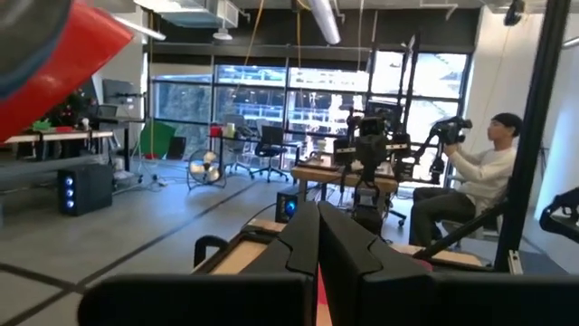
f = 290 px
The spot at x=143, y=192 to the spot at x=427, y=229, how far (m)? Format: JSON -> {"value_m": 3.68}
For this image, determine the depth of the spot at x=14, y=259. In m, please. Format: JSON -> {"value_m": 2.26}
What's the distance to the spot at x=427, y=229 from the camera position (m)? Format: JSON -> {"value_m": 2.38}
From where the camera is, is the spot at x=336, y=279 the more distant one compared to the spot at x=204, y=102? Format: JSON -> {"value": false}
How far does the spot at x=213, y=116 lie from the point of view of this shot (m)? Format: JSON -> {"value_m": 5.53}
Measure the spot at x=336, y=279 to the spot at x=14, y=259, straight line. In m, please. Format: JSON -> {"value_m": 3.16}
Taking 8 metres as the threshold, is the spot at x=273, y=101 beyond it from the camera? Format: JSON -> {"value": false}
